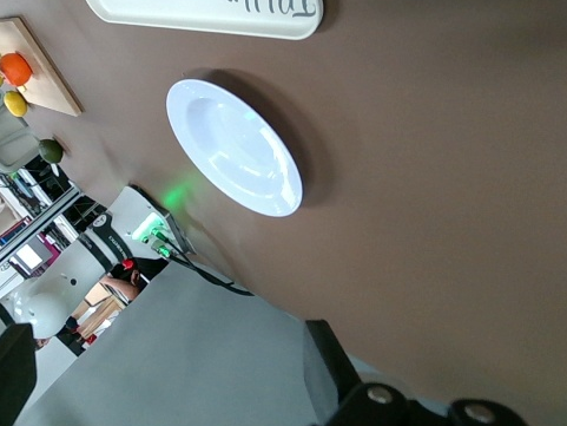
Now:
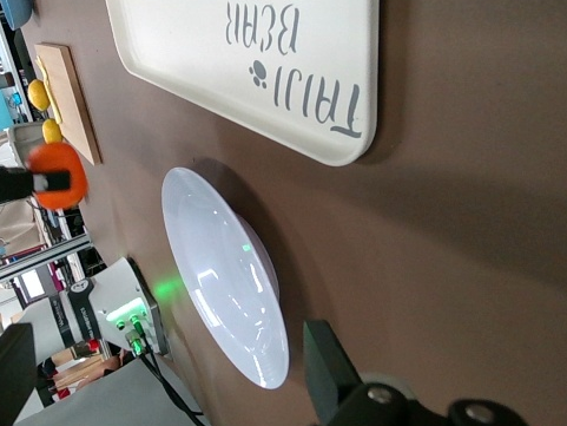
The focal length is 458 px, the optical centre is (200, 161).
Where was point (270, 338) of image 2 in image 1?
[284, 178]
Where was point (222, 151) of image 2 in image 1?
[209, 59]
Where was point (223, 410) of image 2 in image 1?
[252, 265]
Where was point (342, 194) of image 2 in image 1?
[310, 56]
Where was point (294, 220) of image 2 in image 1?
[279, 87]
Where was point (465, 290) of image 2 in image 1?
[397, 86]
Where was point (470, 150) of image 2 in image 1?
[380, 2]
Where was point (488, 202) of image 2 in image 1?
[396, 29]
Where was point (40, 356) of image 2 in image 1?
[90, 286]
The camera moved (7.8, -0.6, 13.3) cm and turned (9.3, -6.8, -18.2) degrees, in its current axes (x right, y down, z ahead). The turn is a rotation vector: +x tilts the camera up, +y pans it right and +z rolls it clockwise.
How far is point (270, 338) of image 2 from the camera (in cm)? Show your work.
Same point in image 1: (284, 178)
Lens distortion: small
Corrected for the turn = (284, 178) rotated by (-9.3, 6.8, 18.2) degrees = (321, 290)
Disparity in x = 321 - 270 = 51 px
Pixels from centre = 321 - 200 = 121 px
Depth = (focal length · move right - pixels from centre · move ahead) / disparity = (458 · 7.8 - 121 · 13.3) / 51 = (3572.4 - 1609.3) / 51 = 1963.1 / 51 = 38.5 cm
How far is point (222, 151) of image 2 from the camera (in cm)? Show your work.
Same point in image 1: (209, 59)
Lens distortion: small
Corrected for the turn = (209, 59) rotated by (-9.3, 6.8, 18.2) degrees = (282, 149)
Disparity in x = 282 - 222 = 60 px
Pixels from centre = 282 - 200 = 82 px
Depth = (focal length · move right - pixels from centre · move ahead) / disparity = (458 · 7.8 - 82 · 13.3) / 60 = (3572.4 - 1090.6) / 60 = 2481.8 / 60 = 41.4 cm
